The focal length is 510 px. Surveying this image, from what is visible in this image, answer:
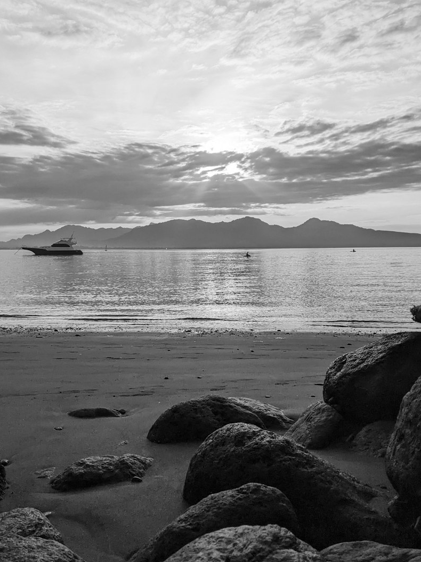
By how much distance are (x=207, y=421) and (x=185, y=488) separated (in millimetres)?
1088

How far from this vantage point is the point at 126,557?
295 centimetres

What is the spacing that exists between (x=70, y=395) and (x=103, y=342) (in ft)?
17.6

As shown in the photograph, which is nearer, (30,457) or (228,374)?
(30,457)

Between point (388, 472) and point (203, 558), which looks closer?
point (203, 558)

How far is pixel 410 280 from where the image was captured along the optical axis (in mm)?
41974

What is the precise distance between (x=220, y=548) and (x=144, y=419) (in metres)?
3.27

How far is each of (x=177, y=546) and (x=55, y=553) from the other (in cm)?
61

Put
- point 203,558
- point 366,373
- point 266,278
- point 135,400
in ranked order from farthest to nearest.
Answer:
point 266,278 → point 135,400 → point 366,373 → point 203,558

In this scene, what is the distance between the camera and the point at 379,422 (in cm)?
422

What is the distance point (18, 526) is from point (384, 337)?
333cm

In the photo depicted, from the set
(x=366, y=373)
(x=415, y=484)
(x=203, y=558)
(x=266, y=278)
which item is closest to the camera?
(x=203, y=558)

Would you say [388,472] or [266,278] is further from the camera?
[266,278]

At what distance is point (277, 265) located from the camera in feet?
262

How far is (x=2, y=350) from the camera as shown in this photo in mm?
10163

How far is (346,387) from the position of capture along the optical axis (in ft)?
14.2

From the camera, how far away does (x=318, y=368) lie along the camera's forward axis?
843 centimetres

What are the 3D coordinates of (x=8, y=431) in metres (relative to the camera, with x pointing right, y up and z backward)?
(-1.98, -1.48, -4.94)

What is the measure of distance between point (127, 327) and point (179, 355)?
260 inches

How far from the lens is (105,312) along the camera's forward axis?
69.4 feet

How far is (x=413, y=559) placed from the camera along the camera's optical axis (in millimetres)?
2250

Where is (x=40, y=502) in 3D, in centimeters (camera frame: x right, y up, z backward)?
(-120, -156, -353)

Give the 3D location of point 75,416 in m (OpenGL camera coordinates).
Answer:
(-1.47, -1.47, -5.49)
